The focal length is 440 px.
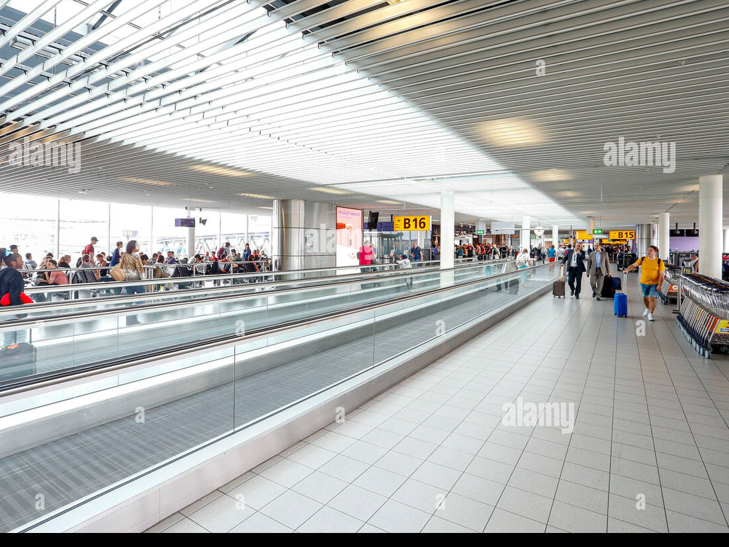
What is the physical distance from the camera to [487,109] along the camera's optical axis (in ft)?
23.5

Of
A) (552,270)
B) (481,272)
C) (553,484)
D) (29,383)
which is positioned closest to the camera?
(29,383)

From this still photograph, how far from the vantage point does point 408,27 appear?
15.0 feet

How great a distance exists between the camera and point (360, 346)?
526 centimetres

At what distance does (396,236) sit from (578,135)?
28637 mm

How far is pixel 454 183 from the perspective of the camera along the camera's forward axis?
14596 mm

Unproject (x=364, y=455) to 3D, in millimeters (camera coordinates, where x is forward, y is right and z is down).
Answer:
(3553, -9, 1475)

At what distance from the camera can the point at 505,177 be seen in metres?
13.5

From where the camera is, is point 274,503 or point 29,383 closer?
point 29,383

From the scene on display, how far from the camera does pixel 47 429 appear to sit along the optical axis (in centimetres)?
312

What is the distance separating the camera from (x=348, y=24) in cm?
462

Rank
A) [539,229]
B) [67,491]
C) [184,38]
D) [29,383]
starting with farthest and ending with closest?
[539,229], [184,38], [67,491], [29,383]

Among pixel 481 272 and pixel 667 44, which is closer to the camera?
pixel 667 44

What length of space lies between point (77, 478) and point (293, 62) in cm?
498

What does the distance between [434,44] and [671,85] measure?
3.51 m

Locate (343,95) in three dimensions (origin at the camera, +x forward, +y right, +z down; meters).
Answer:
(6.68, -0.33, -2.73)

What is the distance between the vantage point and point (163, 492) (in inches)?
103

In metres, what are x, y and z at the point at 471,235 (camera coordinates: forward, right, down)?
(45.10, 10.81, -3.87)

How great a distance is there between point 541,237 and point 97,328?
60.4 m

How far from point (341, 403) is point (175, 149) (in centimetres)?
829

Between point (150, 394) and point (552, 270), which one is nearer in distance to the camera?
point (150, 394)

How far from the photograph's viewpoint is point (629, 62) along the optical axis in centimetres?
537

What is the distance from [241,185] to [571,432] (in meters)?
13.8
